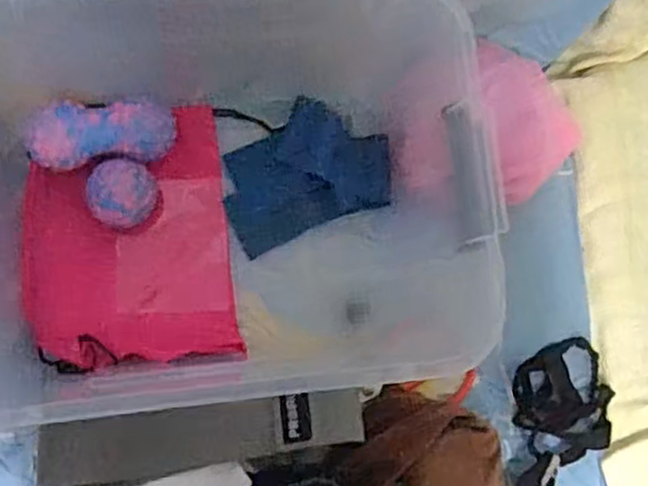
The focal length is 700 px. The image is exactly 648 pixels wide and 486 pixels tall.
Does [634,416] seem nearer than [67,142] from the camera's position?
No

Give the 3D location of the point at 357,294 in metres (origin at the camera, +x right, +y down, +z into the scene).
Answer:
(0.036, 0.056, 0.759)

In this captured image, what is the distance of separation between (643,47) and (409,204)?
1.225 ft

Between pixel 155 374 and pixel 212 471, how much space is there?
11.1 cm

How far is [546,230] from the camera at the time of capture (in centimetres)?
81.5

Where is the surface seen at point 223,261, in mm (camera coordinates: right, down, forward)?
(-108, 20, 751)

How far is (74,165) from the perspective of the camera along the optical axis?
27.03 inches

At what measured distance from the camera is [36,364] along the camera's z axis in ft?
2.350

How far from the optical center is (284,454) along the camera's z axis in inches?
27.07

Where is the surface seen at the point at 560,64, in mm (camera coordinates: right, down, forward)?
(303, -229, 900)

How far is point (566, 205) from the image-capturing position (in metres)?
0.830

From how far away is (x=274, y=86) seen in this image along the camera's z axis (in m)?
0.752

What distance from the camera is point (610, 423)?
0.824 meters

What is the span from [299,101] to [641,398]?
0.528 metres

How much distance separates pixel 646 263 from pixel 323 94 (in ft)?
1.429

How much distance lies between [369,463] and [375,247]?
223 mm

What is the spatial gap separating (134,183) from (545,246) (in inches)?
18.32

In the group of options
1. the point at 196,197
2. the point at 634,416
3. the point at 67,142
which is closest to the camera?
the point at 67,142

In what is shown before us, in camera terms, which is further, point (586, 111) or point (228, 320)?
point (586, 111)

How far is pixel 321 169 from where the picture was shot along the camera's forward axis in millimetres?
770

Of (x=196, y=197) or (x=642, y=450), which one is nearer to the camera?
(x=196, y=197)

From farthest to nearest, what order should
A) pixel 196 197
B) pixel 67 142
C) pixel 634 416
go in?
pixel 634 416 > pixel 196 197 > pixel 67 142

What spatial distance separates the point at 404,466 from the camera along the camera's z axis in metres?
0.710
